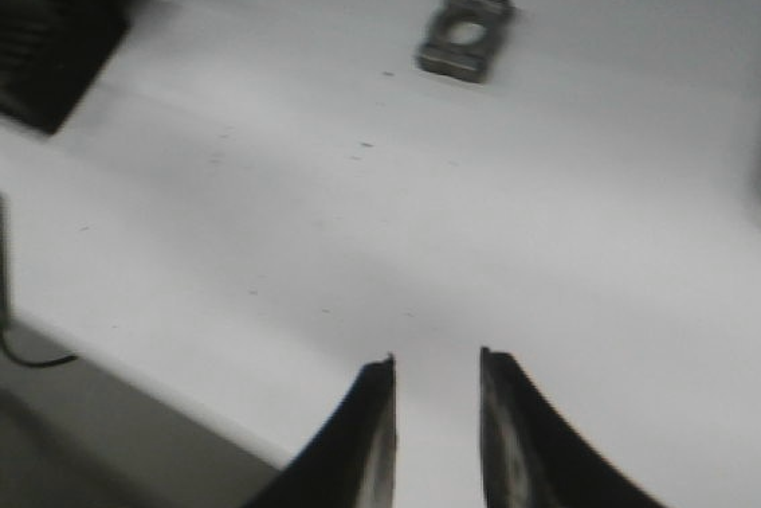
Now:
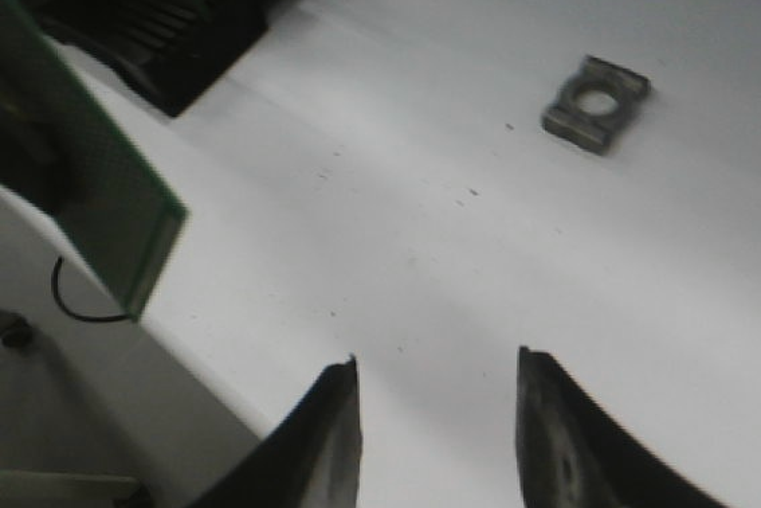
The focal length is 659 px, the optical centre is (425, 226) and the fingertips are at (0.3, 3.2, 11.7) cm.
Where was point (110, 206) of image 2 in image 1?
out of view
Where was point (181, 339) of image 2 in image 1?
[107, 350]
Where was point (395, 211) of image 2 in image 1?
[293, 180]
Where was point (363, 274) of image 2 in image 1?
[275, 248]
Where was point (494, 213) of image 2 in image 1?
[390, 160]
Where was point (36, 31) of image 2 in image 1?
out of view
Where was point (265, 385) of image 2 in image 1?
[203, 377]
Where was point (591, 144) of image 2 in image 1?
[467, 74]
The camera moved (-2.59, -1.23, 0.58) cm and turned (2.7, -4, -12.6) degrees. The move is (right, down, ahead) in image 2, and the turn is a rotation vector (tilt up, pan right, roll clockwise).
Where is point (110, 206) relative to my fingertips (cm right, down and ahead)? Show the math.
Same point in image 1: out of view, so can't triangulate
Estimated depth ≈ 15.5 cm
Right of the camera = (x - centre x) · depth / focal length = (110 - 425) · 15.5 / 659 = -7.4 cm
Down from the camera = (y - centre y) · depth / focal length = (206 - 226) · 15.5 / 659 = -0.5 cm
Offset = (right, down, depth) - fingertips = (-7.4, -0.5, 15.5) - (0.3, 3.2, 11.7) = (-7.7, -3.7, 3.8) cm
Between the fingers? no
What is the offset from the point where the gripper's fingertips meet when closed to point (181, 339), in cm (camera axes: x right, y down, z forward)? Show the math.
Same point in image 1: (107, 350)
Lens distortion: small
Without the rotation = (107, 350) rotated by (-2.7, 4, 12.6) degrees = (138, 312)
Disparity in x = 138 - 181 = -43 px
Pixels from centre = 138 - 425 = -287 px
Depth = (focal length · move right - pixels from centre · move ahead) / disparity = (659 · (-2.59) - (-287) · 0.58) / (-43) = (-1706.81 - (-166.46)) / (-43) = -1540.35 / (-43) = 35.8 cm
Right of the camera ≈ -13.1 cm
Down from the camera ≈ 6.1 cm
Offset = (right, down, depth) - fingertips = (-13.1, 6.1, 35.8) - (0.3, 3.2, 11.7) = (-13.4, 2.9, 24.1) cm
Between the fingers? no
